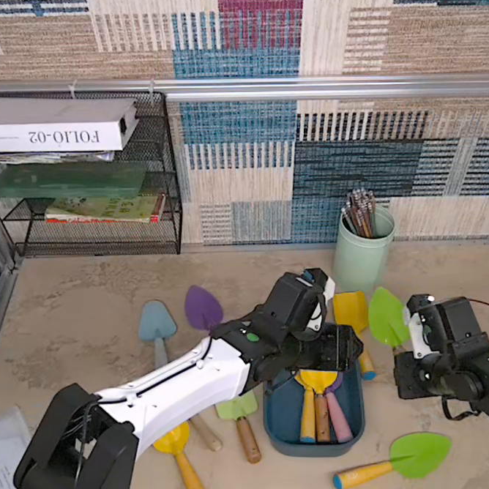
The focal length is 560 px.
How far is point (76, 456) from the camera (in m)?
0.539
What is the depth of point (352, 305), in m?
1.110
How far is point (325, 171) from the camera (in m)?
1.128
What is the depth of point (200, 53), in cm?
92.5
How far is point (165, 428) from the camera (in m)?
0.550
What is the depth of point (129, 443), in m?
0.486
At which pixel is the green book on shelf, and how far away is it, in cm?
(12, 182), 100.7 cm
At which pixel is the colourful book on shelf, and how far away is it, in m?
(130, 208), 1.026 m
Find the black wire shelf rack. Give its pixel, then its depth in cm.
(127, 203), 103.8 cm
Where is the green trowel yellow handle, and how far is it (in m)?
(414, 455), 0.928 m
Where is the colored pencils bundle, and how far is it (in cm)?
(359, 208), 105.2 cm
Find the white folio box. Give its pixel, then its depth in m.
(99, 125), 0.800 m
